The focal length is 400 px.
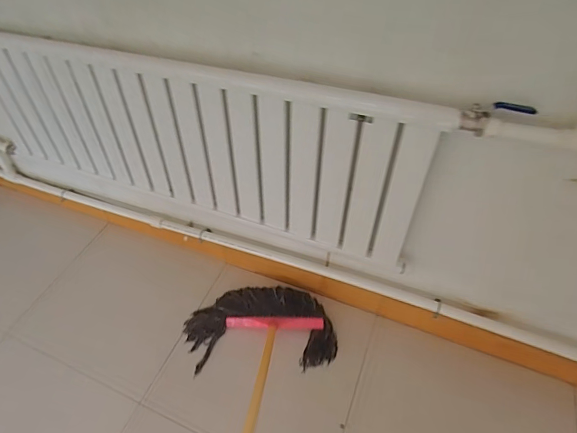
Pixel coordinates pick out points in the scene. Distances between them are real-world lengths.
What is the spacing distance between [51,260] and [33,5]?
3.672 feet

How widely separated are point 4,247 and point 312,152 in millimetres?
1732

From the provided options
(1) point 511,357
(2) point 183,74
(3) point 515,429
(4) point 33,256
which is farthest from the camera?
(4) point 33,256

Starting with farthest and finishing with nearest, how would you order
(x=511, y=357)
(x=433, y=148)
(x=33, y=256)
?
(x=33, y=256)
(x=511, y=357)
(x=433, y=148)

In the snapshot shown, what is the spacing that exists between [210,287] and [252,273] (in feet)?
0.592

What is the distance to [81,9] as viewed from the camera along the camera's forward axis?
3.584 ft

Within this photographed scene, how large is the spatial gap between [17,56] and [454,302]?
5.343 ft

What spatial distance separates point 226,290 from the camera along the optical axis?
5.292 ft

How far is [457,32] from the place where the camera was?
0.851 m

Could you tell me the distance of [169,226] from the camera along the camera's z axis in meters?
1.644

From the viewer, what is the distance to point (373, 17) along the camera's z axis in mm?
919

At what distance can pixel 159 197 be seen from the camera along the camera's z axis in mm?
1474

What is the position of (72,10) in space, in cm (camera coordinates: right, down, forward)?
(-61.1, -58.4, 109.3)

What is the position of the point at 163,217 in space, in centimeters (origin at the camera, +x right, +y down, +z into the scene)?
(-52.7, 0.6, 166.1)

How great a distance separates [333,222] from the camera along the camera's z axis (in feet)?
3.938

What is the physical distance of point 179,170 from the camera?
4.370 feet

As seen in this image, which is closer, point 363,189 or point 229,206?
point 363,189

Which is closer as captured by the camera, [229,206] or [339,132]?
[339,132]

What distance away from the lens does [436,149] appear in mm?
903

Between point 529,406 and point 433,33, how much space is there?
1.173m

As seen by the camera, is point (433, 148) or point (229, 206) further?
point (229, 206)

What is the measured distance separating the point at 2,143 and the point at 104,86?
92.0 centimetres

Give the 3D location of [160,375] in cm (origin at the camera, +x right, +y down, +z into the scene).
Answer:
(-45.8, 56.5, 140.3)
